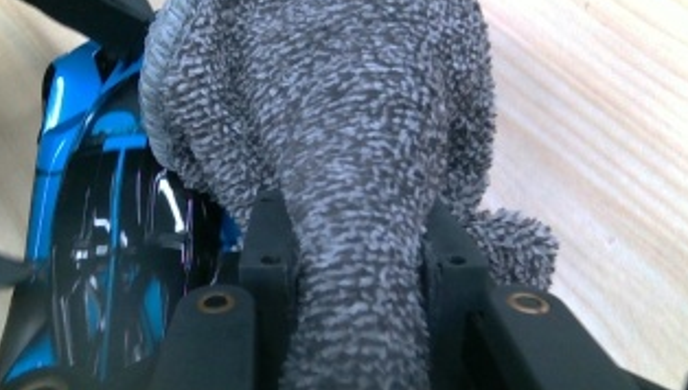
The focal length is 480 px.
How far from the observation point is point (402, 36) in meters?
0.08

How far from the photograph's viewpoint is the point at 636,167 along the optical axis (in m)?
0.15

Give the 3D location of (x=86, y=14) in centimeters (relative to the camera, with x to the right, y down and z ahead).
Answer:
(-7.2, -5.1, 12.7)

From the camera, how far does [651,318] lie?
133mm

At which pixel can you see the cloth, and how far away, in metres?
(345, 101), 0.080 metres

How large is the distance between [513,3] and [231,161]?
132mm

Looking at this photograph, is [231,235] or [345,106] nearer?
[345,106]

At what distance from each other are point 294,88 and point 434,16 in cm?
2.9

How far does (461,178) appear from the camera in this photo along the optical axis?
0.326ft

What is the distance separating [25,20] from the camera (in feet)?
0.58

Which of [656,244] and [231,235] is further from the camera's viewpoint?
[656,244]

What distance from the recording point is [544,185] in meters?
0.15

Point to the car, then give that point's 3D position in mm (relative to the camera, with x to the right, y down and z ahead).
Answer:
(104, 255), at (-55, 14, 105)

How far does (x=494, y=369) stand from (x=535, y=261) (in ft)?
0.13

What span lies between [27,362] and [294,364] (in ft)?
0.25

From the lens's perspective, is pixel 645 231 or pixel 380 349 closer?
pixel 380 349

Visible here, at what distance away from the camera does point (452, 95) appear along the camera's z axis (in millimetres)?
92

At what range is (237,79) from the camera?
8.9 cm

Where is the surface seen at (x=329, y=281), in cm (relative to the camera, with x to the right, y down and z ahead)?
(-0.2, 1.2, 6.7)
